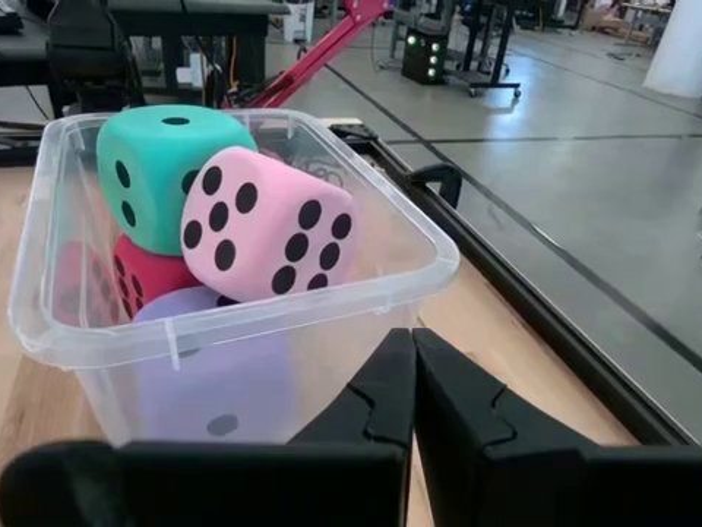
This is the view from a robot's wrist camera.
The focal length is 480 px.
<question>Find how much deeper the surface at x=574, y=182 is than the surface at x=685, y=431 in this image. Answer in feet. Roughly is fine.</question>
<answer>9</answer>
<question>Which object lies further away from the lens, the surface at x=584, y=218 or the surface at x=309, y=349?</question>
<answer>surface at x=584, y=218</answer>
<question>camera to the surface at x=486, y=167 distance pls
Answer in feet. Roughly is fine.</question>
<answer>10</answer>
<question>Has the surface at x=474, y=293 got more than 0.6 feet of space between it and the camera? Yes or no?</question>
<answer>Yes</answer>
<question>how far between the surface at x=493, y=31 and the surface at x=685, y=431
Answer in feet. Roughly is fine.</question>
<answer>18</answer>
